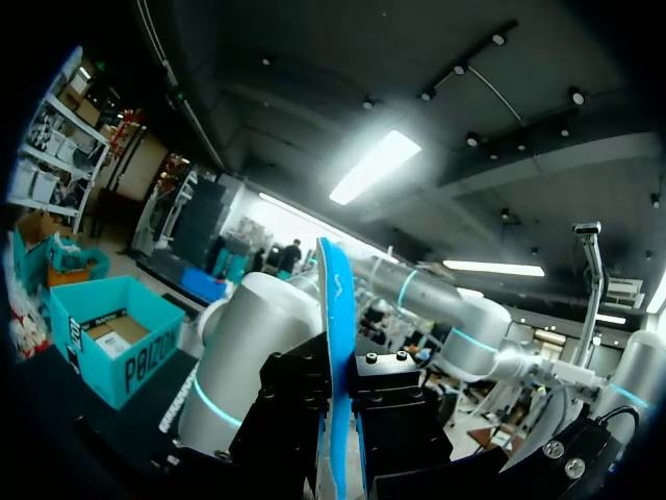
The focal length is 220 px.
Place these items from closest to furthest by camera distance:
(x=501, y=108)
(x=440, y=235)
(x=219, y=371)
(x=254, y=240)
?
(x=219, y=371), (x=501, y=108), (x=440, y=235), (x=254, y=240)

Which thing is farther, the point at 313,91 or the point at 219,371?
the point at 313,91

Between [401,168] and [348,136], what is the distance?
2.822 ft

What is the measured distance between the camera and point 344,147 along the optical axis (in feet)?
9.679

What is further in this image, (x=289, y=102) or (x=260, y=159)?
(x=260, y=159)

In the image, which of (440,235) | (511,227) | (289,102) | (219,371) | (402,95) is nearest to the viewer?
(219,371)

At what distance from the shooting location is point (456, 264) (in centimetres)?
417.7

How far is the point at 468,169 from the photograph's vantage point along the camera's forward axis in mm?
2076

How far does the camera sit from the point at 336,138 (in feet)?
9.242

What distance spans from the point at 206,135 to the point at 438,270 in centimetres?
581.7

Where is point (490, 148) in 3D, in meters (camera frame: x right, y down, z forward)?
(1.625, -1.160, 1.744)

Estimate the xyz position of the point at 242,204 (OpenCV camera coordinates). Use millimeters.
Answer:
(-2175, -1164, 4543)

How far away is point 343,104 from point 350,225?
2832 mm

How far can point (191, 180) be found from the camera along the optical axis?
10.480 ft

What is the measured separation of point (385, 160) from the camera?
6.159 feet

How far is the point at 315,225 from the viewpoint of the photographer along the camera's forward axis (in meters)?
4.860

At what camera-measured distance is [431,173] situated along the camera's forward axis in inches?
104.49

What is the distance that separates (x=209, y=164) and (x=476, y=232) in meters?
5.626

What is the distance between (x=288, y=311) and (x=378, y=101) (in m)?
2.569

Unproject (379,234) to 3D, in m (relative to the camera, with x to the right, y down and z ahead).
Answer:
(0.894, -0.481, 4.881)

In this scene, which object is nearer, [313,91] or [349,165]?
[313,91]

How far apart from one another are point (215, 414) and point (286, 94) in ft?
10.493

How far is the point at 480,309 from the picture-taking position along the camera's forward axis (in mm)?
395
